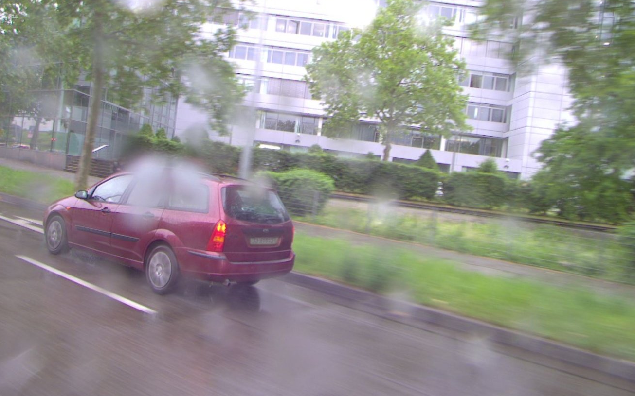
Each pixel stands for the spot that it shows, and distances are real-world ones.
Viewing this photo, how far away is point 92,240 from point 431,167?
26.1m

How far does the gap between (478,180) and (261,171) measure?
1207cm

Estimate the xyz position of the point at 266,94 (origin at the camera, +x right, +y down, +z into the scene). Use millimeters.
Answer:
(-6127, -11894, 57206)

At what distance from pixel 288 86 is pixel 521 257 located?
45.9 m

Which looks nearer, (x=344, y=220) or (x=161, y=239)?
(x=161, y=239)

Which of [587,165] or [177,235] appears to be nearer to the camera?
[177,235]

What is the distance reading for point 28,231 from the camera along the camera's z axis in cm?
906

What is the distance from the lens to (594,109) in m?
19.8

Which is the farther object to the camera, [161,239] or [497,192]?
[497,192]

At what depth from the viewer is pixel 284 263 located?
19.5 ft

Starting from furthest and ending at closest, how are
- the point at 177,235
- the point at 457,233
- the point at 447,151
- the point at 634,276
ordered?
the point at 447,151
the point at 457,233
the point at 634,276
the point at 177,235

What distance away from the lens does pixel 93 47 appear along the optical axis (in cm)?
1788

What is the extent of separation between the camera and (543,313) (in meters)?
6.88

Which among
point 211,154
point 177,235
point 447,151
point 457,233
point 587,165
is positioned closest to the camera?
point 177,235

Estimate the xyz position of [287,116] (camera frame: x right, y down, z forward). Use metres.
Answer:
(-3.68, -9.68, 59.15)

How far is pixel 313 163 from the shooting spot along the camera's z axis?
26.3m

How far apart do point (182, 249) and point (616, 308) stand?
650 centimetres

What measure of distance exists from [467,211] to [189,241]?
22240 mm

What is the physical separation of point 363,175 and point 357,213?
5065mm

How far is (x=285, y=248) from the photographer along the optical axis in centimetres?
595

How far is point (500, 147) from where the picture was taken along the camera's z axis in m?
61.6

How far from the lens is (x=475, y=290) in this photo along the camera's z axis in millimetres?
7997

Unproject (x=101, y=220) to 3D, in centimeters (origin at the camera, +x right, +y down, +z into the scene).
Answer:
(-301, 30, 666)
